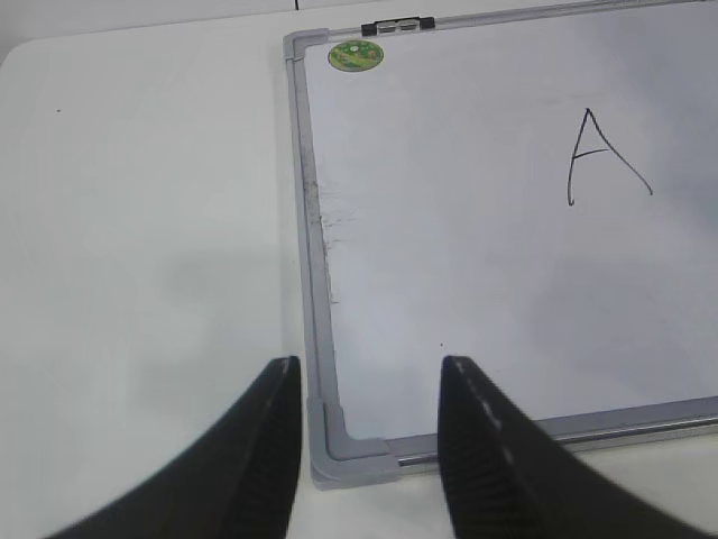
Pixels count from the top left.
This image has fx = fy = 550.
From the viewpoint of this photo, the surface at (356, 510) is 291mm away.
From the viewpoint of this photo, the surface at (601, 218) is 396mm away.
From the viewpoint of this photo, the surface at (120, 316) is 378mm away.
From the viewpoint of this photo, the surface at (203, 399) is 335mm away.
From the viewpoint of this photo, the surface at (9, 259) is 417mm away.
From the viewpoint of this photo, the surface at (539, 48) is 530mm away.
